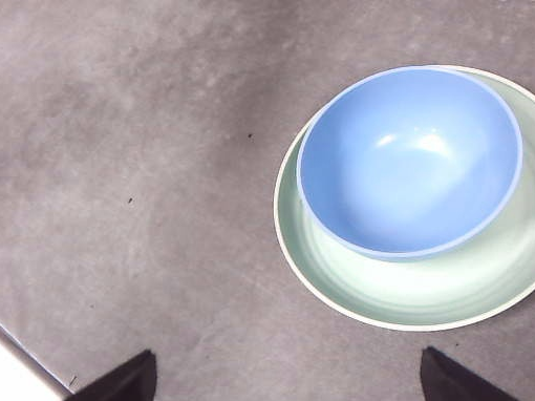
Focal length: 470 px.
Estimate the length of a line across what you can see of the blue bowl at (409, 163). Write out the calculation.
Real size ≈ 13.3 cm
Edges: (331, 232), (490, 89)
Size in pixels = sqrt((490 - 331)^2 + (232 - 89)^2) = 214 px
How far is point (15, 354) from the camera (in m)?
0.396
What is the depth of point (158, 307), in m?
0.375
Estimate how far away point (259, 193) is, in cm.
38.9
